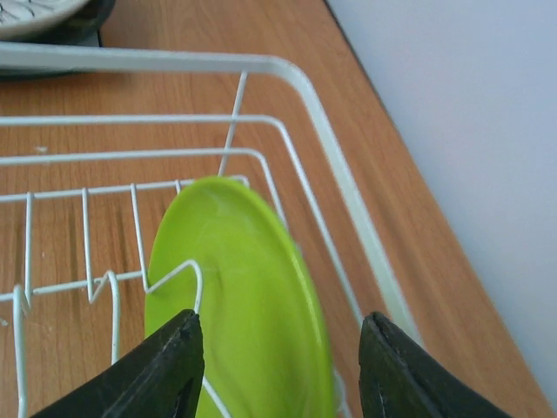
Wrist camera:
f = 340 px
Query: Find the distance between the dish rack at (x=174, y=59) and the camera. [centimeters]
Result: 17.1 cm
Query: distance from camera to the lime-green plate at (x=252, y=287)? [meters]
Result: 0.130 m
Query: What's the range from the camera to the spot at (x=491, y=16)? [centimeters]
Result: 29.3 cm
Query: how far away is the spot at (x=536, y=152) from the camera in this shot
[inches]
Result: 10.7 in
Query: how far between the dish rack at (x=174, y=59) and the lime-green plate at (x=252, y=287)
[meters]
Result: 0.121 m
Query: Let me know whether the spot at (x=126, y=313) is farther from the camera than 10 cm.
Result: Yes
